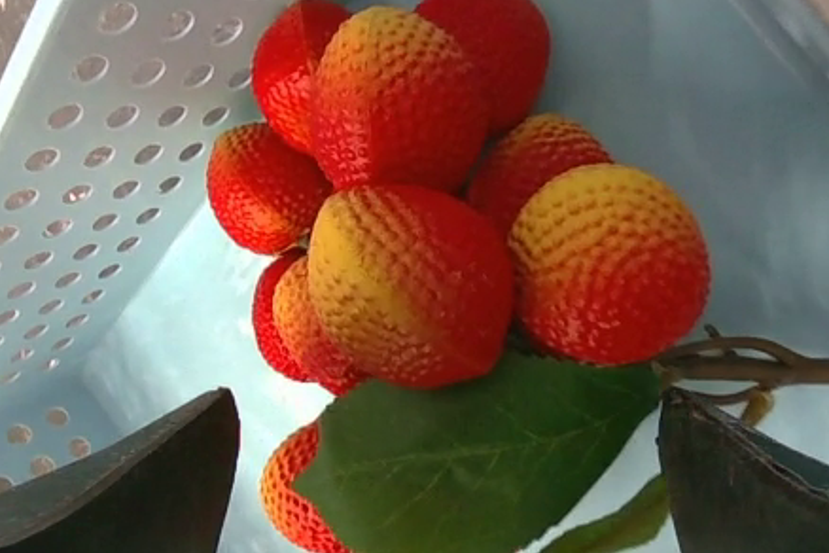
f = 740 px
Prompt: What is the forward (approach-axis) distance from the jaw tips to the basket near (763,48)?
Response: Roughly 6.7 centimeters

Prompt: Must the end effector translate rightward to align with the basket? (yes/no)
Response: Yes

